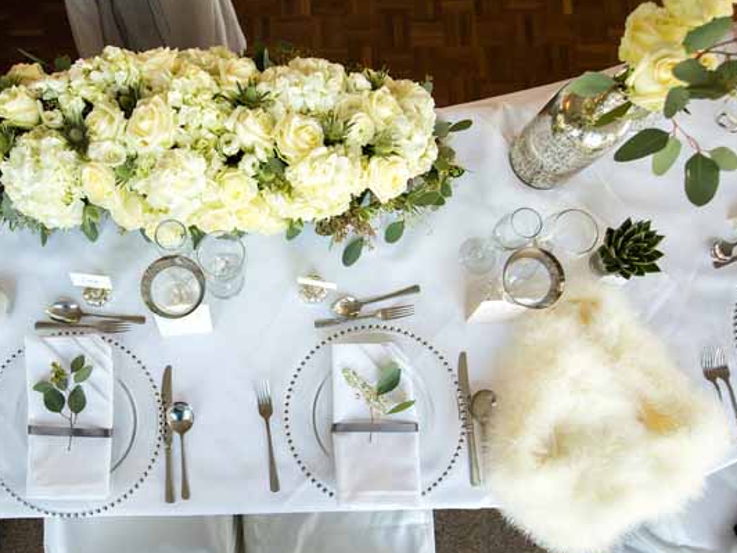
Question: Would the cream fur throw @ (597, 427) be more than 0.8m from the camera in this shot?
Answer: yes

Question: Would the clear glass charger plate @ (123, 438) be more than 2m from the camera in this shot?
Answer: no

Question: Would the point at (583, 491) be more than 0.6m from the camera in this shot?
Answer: yes

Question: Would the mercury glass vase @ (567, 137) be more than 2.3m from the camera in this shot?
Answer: no

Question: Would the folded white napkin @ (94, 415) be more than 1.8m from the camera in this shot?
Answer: no

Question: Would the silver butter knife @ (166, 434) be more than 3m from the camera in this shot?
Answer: no

